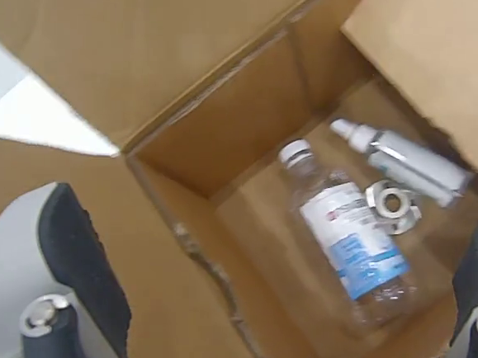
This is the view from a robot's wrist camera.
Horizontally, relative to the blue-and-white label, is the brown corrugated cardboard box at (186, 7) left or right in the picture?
Left
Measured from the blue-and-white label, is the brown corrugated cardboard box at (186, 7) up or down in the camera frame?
Up
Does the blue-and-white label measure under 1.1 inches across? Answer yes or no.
No
